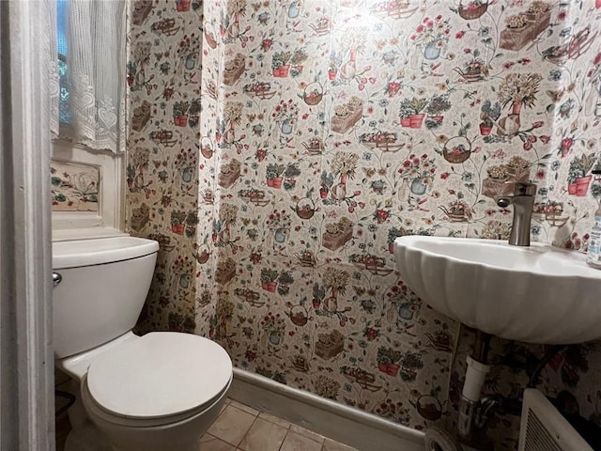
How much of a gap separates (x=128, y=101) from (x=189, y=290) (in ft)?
2.82

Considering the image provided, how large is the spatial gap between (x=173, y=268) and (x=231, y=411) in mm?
668

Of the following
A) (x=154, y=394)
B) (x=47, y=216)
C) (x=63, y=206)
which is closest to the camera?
(x=47, y=216)

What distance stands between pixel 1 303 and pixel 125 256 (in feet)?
1.94

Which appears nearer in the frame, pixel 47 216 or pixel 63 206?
pixel 47 216

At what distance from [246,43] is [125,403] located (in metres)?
1.28

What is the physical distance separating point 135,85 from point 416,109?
1.14m

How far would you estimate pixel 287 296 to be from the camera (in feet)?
3.62

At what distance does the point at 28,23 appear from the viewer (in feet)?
1.12

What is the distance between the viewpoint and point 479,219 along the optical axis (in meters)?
0.85

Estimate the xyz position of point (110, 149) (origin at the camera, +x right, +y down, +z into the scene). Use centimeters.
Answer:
(-79, -31, 110)

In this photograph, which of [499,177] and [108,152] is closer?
[499,177]

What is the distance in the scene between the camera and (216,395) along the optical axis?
68 cm

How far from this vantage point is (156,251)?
104 centimetres

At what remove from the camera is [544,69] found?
77 centimetres

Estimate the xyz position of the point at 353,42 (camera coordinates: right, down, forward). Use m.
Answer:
(0.19, -0.65, 0.95)

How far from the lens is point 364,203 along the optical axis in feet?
3.18

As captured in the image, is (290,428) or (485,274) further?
(290,428)

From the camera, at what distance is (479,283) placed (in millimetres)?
513

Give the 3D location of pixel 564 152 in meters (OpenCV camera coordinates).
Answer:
(0.74, -0.20, 0.74)

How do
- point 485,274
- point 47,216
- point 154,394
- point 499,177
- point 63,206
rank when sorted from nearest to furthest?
point 47,216
point 485,274
point 154,394
point 499,177
point 63,206

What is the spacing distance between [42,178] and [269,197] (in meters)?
0.77

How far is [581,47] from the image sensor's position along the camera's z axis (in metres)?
0.71
